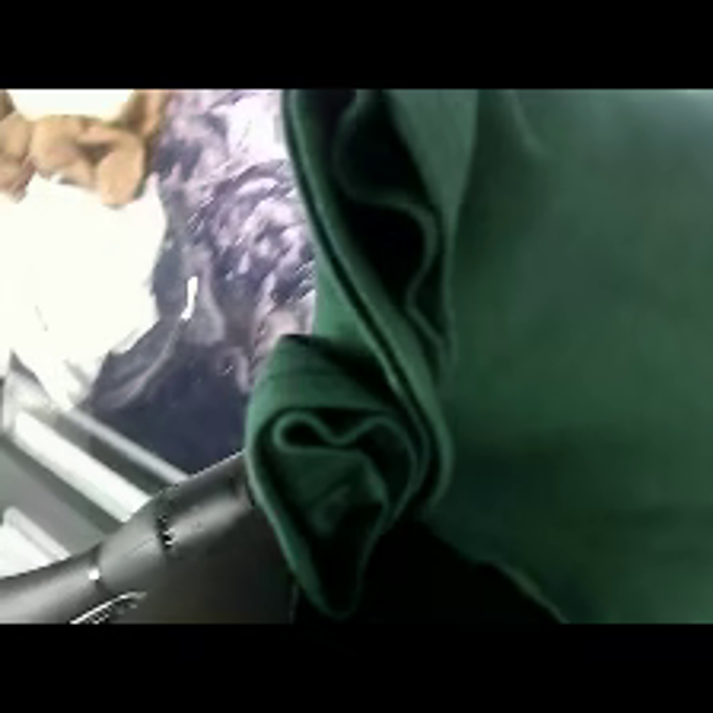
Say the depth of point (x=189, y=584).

4.3 inches.

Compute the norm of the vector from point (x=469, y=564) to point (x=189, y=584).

1.8 inches.

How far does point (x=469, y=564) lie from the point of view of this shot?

4.6 inches.

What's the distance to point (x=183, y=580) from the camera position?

4.3 inches.

